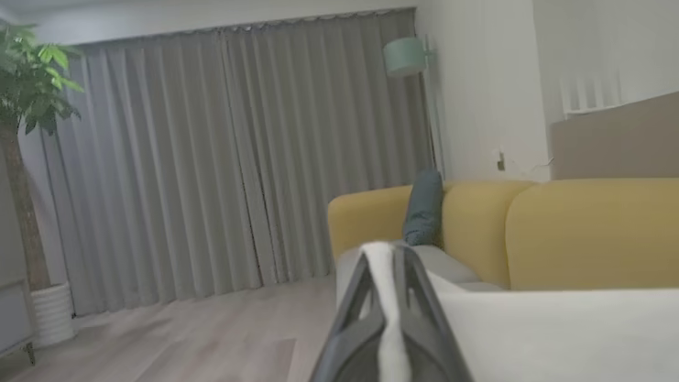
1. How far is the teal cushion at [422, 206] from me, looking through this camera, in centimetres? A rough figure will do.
Approx. 240 cm
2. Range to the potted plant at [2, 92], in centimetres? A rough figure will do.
Approx. 276 cm
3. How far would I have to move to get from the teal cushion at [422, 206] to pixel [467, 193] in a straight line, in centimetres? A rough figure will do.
Approx. 42 cm
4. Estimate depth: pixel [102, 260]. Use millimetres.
Approx. 3648 mm
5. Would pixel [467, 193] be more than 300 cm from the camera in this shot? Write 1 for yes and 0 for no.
0
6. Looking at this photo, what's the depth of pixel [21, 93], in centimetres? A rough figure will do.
Approx. 283 cm
